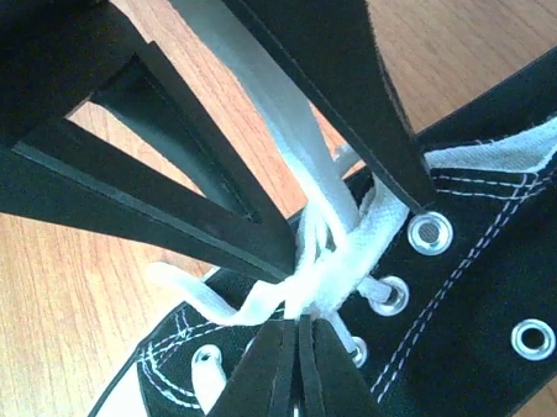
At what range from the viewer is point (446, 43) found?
17.1 centimetres

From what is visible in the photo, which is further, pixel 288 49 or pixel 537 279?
pixel 537 279

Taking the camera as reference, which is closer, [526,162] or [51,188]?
[51,188]

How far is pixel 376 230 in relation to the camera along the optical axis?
0.339 ft

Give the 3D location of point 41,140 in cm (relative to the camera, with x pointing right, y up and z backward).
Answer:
(-3.6, 1.0, -7.3)

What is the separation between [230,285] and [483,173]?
0.283ft

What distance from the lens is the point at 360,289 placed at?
0.356 feet

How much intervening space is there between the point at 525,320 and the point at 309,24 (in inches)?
3.35

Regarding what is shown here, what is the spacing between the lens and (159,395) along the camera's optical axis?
146mm

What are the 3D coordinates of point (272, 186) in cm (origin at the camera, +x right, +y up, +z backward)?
(-0.2, 0.9, -19.0)

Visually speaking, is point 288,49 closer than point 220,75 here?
Yes

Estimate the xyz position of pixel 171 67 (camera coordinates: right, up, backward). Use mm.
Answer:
(-26, 34, -113)

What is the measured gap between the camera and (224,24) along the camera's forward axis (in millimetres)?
64

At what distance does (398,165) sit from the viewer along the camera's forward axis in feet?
0.28

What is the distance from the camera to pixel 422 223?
109 mm

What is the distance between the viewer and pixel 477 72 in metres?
0.16

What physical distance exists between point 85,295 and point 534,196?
188 mm

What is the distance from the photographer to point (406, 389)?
11.6cm

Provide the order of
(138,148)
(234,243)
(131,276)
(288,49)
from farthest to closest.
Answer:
(138,148) → (131,276) → (234,243) → (288,49)

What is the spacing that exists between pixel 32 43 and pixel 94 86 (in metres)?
0.01

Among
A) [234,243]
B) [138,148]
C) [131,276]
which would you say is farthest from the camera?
[138,148]

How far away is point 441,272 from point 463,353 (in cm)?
1.9

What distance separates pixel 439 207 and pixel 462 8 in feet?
0.34
